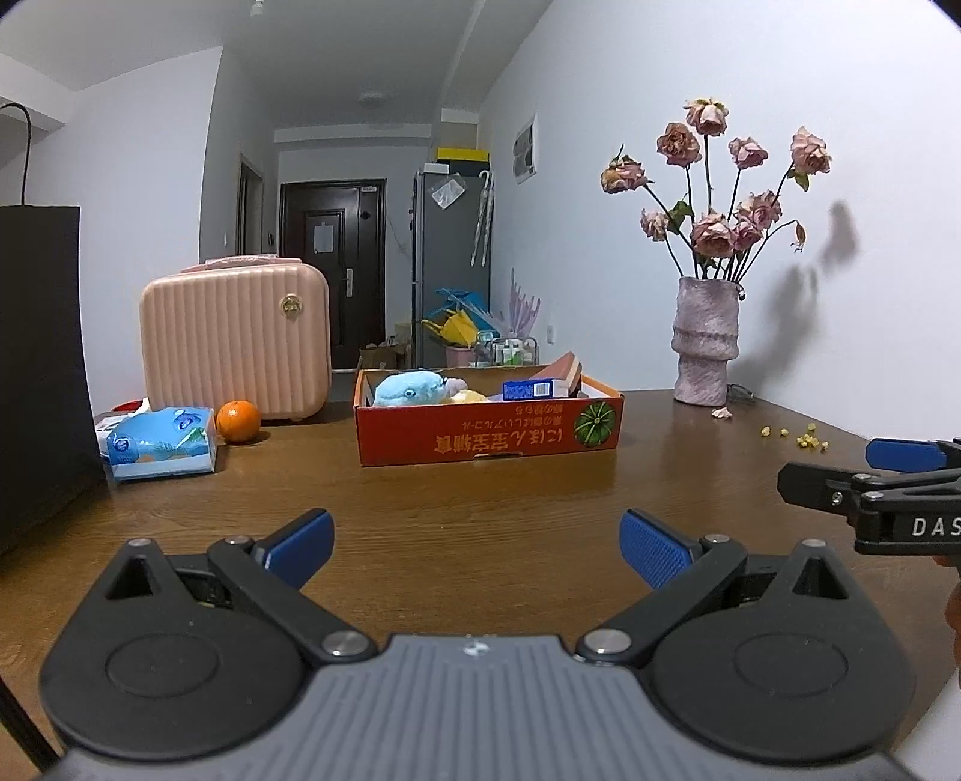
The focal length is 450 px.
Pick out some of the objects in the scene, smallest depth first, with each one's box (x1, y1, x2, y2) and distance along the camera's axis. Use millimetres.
blue tissue pack: [106, 407, 217, 481], 420 mm
dried pink rose: [790, 127, 831, 175], 495 mm
red cardboard box: [354, 366, 624, 466], 502 mm
blue plush toy: [374, 371, 450, 407], 517 mm
dried pink rose: [729, 136, 769, 170], 523 mm
orange fruit: [216, 400, 261, 444], 539 mm
dried pink rose: [684, 98, 729, 136], 542 mm
dried pink rose: [601, 154, 653, 194], 564 mm
dried pink rose: [656, 122, 702, 167], 567 mm
dried pink rose: [691, 211, 735, 258], 574 mm
blue small box: [503, 378, 568, 401], 575 mm
pink suitcase: [141, 257, 331, 420], 586 mm
dried pink rose: [736, 189, 782, 231], 590 mm
dried pink rose: [732, 217, 763, 253], 614 mm
pink textured vase: [671, 276, 739, 407], 733 mm
dried pink rose: [640, 210, 670, 242], 763 mm
yellow plastic bag: [422, 310, 478, 347], 2831 mm
gray refrigerator: [412, 173, 490, 369], 3083 mm

